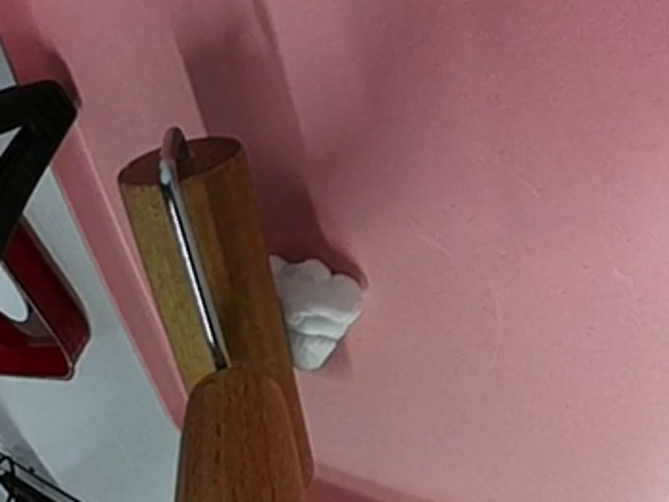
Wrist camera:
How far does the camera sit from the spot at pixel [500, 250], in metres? 0.149 metres
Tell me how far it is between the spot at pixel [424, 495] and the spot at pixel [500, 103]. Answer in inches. 6.1 inches
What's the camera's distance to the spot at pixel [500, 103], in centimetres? 12.8 centimetres
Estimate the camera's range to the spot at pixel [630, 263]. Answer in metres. 0.132 metres
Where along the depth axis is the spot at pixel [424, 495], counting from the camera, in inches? 9.0 inches
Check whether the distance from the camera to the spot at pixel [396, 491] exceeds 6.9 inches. yep
